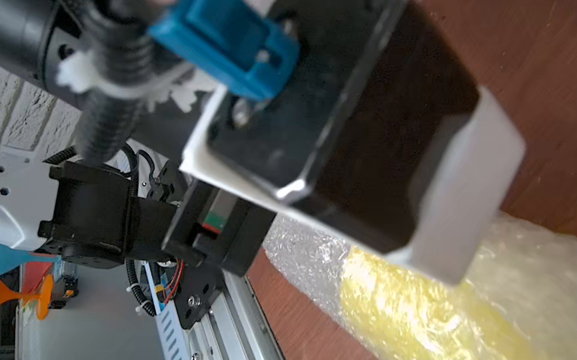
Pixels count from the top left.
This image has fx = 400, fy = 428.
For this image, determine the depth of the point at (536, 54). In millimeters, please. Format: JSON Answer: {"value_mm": 223}
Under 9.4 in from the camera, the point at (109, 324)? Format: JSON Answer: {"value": false}
